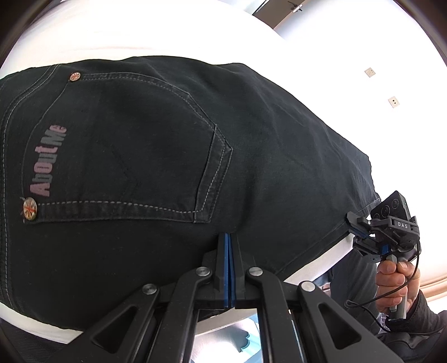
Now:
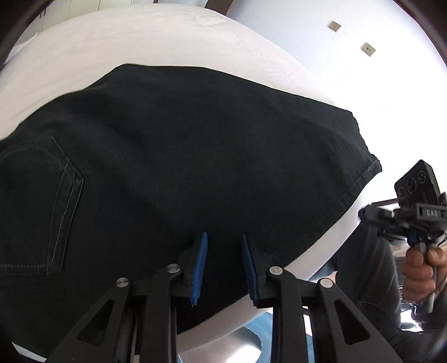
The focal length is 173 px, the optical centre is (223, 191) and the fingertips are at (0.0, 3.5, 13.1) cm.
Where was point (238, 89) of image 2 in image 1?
[310, 118]
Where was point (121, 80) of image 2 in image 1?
[249, 76]
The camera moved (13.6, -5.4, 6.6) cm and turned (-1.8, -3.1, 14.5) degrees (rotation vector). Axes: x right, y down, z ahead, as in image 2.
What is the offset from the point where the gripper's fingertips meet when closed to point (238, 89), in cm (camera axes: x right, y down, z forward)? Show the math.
In image 1: (310, 118)
Lens distortion: too large to triangulate
Depth ~ 20.1 cm
Right of the camera ~ 1.9 cm
Down from the camera ~ -13.6 cm
Offset = (right, down, depth) - fingertips = (1.9, -13.6, 20.1) - (0.0, 3.5, 13.1) = (1.9, -17.1, 7.0) cm
Is that point where the fingertips would close? no
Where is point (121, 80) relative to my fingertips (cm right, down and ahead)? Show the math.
In image 1: (249, 76)
Lens distortion: too large to triangulate
Depth ~ 17.0 cm
Right of the camera ~ -14.1 cm
Down from the camera ~ -15.4 cm
Offset = (right, down, depth) - fingertips = (-14.1, -15.4, 17.0) - (0.0, 3.5, 13.1) = (-14.1, -18.9, 3.9) cm
Is that point where the fingertips would close? no
